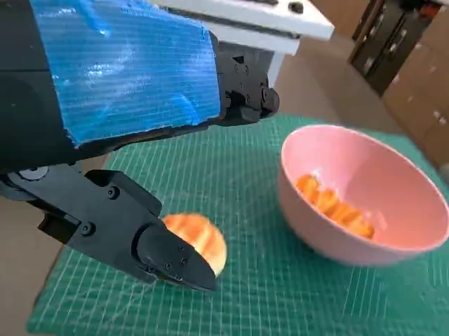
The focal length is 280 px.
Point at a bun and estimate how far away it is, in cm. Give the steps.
Position in the image: (203, 237)
Endpoints: (177, 213), (225, 260)
Apparent size = √((225 − 177)² + (260 − 213)²) = 67 px
Actual size ≈ 6.8 cm
Distance = focal length × actual size / apparent size = 280 × 6.8 / 67 = 28.4 cm
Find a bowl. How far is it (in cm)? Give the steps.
Position in the image: (393, 210)
Endpoints: (278, 195), (441, 195)
Apparent size = 441 − 278 = 163 px
Actual size ≈ 18.1 cm
Distance = focal length × actual size / apparent size = 280 × 18.1 / 163 = 31.1 cm
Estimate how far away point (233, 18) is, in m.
1.007
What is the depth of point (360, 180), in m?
0.379
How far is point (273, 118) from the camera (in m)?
0.545
